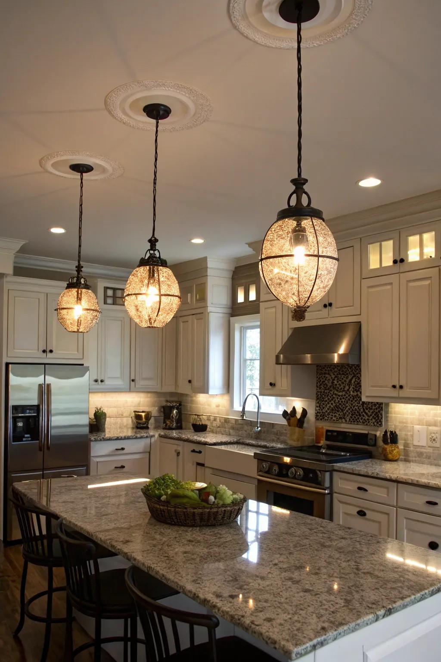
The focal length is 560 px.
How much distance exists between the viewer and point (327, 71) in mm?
2215

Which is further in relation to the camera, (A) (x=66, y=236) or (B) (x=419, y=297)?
(A) (x=66, y=236)

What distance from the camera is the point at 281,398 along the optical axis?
5293 mm

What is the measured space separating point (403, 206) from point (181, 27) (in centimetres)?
235

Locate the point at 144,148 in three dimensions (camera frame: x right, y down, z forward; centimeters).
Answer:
(-41, -99, 302)

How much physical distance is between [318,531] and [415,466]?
1781mm

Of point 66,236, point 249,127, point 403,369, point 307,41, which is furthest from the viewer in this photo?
point 66,236

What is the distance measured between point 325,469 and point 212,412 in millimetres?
2480

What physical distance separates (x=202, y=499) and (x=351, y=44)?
1932mm

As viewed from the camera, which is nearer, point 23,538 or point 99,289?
point 23,538

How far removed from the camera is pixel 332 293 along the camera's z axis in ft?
14.5

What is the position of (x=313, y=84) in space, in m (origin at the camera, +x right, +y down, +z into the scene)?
(0.39, -1.02, 2.31)

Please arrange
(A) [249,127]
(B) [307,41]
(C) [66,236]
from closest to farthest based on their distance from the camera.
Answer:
(B) [307,41]
(A) [249,127]
(C) [66,236]

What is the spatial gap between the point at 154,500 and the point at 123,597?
1.33 ft

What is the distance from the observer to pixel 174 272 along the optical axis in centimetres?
648

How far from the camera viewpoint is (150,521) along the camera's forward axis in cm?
252

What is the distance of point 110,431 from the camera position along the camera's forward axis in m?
6.35

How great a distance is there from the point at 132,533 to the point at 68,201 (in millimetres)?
2512

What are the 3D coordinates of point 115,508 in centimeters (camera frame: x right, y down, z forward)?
(-53, 89, 279)

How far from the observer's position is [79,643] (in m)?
3.19

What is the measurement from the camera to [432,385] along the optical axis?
367 cm

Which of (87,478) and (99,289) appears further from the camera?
(99,289)

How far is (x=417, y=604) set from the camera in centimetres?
173
